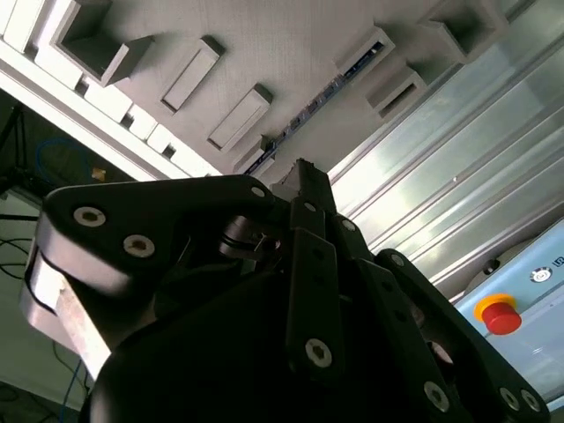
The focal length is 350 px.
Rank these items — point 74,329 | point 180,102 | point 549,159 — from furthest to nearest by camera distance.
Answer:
point 549,159 > point 180,102 > point 74,329

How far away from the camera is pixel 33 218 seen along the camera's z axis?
1057mm

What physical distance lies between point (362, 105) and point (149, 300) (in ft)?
0.732

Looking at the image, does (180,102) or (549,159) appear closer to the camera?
(180,102)

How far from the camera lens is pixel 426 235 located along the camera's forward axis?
1.065 feet

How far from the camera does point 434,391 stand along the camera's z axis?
69 millimetres

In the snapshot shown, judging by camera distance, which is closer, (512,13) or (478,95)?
(512,13)

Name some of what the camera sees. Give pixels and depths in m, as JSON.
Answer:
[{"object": "ram", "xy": [321, 101], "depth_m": 0.243}, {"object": "red stop button", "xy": [499, 315], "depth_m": 0.299}]

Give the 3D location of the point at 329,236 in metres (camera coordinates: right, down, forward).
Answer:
(0.017, 0.010, 0.126)

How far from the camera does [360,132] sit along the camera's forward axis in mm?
269

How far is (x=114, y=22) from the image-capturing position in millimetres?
234

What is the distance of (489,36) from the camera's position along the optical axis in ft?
0.643

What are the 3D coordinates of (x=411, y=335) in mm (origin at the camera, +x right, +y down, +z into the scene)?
(31, 30, 82)

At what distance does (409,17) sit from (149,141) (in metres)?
0.214

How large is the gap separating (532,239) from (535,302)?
0.058m

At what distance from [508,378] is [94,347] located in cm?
10.0

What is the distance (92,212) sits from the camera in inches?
3.08

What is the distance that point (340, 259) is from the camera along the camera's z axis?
0.375ft
